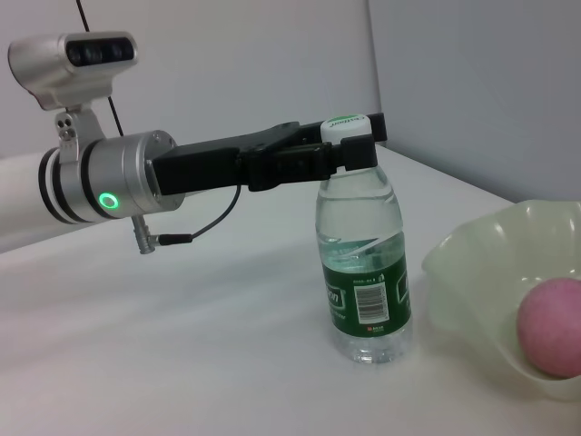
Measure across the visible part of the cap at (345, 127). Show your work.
Real size ≈ 3.1 cm
Opposite edges: (321, 135), (369, 121)
Apparent size = √((369 - 321)² + (135 - 121)²) = 50 px
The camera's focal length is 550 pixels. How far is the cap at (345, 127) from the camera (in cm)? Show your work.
Distance from the camera = focal length × real size / apparent size = 550 × 3.1 / 50 = 34.1 cm
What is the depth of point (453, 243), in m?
0.444
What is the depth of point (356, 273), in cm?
37.0
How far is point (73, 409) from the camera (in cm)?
41.8
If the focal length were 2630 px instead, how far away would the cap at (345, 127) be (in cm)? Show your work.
Distance from the camera = focal length × real size / apparent size = 2630 × 3.1 / 50 = 163.1 cm
